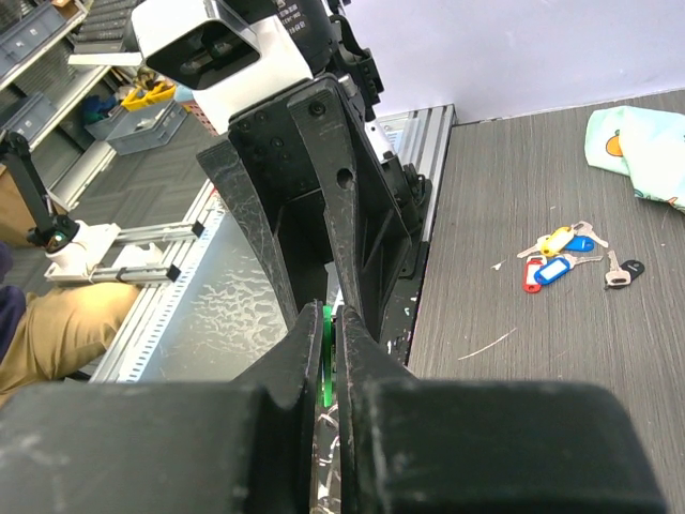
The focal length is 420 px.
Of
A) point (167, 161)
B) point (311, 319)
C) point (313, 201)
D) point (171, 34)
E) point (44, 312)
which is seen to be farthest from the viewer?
point (167, 161)

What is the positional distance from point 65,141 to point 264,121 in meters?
4.499

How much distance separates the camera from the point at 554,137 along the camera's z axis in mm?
670

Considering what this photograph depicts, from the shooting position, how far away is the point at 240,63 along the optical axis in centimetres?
19.5

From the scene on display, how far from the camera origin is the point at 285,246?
20.9 centimetres

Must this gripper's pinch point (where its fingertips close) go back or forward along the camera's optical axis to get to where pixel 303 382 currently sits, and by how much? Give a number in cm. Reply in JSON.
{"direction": "back", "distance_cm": 7.0}

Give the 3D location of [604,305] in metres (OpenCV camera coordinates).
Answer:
(0.312, 0.051, 0.486)

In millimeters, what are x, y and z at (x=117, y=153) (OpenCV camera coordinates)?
(-1952, -961, 3709)

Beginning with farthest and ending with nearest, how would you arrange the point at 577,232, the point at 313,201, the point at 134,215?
1. the point at 134,215
2. the point at 577,232
3. the point at 313,201

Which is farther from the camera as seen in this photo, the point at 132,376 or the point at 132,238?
the point at 132,238

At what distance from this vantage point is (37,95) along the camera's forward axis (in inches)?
126.39

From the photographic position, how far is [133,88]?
3.920 metres

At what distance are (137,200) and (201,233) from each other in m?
2.349

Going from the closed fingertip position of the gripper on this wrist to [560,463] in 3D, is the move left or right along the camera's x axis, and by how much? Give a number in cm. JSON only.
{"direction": "right", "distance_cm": 1.9}

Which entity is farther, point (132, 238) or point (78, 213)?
point (78, 213)

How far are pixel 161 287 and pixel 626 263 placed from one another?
0.789 meters

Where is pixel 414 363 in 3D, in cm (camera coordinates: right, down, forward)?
(10.0, 13.0, 53.8)

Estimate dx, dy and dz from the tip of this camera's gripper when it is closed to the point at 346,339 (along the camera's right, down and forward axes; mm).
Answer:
(5, 2, -43)

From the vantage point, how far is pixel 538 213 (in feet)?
1.961

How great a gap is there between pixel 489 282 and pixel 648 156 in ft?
0.836

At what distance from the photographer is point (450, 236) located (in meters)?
0.638

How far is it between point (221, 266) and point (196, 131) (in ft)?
9.173

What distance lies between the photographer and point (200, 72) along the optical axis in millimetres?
194

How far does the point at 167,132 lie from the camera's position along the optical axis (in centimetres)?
340.2

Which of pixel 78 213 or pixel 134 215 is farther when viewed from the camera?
pixel 78 213

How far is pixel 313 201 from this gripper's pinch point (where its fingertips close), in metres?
0.094

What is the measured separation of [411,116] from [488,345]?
53.1cm
